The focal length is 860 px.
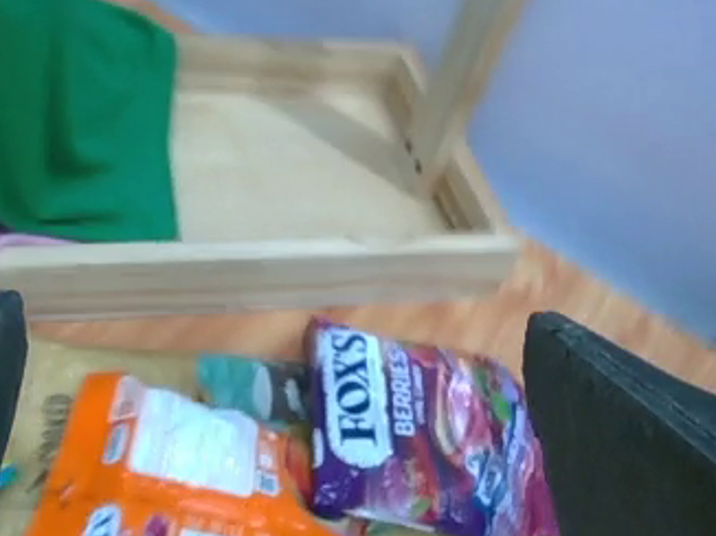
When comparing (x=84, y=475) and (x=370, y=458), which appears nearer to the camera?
(x=84, y=475)

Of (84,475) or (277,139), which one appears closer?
(84,475)

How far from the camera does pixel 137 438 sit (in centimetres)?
42.1

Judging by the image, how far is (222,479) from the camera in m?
0.422

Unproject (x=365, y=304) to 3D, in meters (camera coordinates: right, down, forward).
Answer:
(0.004, 0.024, 0.600)

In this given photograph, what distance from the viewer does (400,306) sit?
0.611 m

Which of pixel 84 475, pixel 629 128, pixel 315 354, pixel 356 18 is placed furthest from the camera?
pixel 356 18

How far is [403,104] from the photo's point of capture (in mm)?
715

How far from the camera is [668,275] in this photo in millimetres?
711

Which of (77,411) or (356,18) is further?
(356,18)

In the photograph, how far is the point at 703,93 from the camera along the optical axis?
62.4 centimetres

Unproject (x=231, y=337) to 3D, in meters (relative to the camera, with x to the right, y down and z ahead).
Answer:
(-0.081, 0.044, 0.547)

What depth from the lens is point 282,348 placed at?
555 mm

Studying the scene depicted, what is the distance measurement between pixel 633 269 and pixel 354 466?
0.369 metres

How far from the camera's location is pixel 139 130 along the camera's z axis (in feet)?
2.010

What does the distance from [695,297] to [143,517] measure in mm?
490

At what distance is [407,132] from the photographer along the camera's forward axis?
700mm

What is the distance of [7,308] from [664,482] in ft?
0.331

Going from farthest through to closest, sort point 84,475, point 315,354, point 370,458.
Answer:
point 315,354 → point 370,458 → point 84,475

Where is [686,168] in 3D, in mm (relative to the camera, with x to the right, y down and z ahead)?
(243, -75, 659)

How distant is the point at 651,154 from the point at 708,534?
61.5 centimetres

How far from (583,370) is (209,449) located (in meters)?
0.332

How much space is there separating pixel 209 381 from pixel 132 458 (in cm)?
9.6
